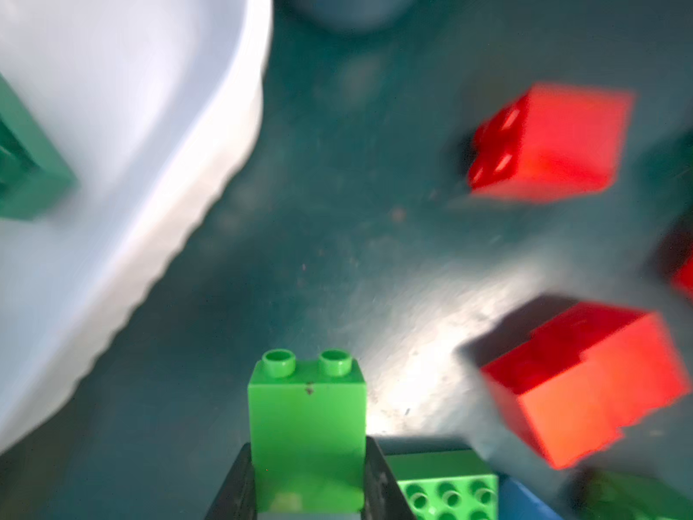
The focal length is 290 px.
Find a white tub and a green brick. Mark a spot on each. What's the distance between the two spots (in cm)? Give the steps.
White tub: at (134, 78), depth ≈ 14.0 cm
Green brick: at (308, 398), depth ≈ 7.9 cm
Difference in the image plane ≈ 14.6 cm
Depth difference = 14.0 − 7.9 = 6.1 cm
Total distance = √(difference in the image plane² + depth difference²) = √(14.6² + 6.1²) = 15.8 cm
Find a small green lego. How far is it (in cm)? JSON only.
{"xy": [11, 167], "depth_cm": 12.1}
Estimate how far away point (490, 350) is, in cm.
15.6
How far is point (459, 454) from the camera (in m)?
0.16
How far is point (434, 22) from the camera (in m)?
0.14
